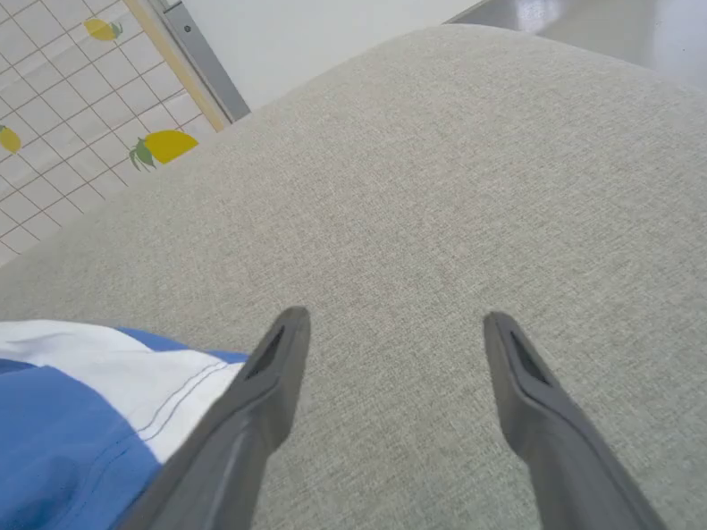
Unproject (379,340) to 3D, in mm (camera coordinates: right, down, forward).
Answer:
(11, 29, 171)

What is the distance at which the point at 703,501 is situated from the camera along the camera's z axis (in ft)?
0.333

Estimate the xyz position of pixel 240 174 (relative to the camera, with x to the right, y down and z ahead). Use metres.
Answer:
(-0.074, -0.060, 0.303)

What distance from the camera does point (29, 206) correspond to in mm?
819

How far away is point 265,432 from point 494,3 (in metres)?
1.226

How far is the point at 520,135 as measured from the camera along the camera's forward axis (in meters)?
0.227

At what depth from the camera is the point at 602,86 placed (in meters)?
0.236

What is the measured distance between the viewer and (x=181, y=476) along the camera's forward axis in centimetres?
6.6

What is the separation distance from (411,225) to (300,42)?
3.015 feet

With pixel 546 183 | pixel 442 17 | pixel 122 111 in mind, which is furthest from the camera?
pixel 442 17

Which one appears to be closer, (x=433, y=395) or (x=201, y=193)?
(x=433, y=395)

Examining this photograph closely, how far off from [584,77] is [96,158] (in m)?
0.816

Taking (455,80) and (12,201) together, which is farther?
(12,201)

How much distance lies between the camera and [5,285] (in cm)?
33.7

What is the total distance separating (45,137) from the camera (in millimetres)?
767

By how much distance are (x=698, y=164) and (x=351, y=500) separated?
0.621 ft

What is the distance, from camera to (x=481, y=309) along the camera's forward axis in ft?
0.539

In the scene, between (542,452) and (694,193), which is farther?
(694,193)

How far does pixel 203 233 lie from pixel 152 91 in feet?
2.091

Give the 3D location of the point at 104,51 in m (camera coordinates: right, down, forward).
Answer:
(-0.392, -0.338, 0.727)

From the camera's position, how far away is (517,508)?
0.117 m

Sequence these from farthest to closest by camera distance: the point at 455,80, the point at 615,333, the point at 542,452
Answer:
the point at 455,80 > the point at 615,333 > the point at 542,452
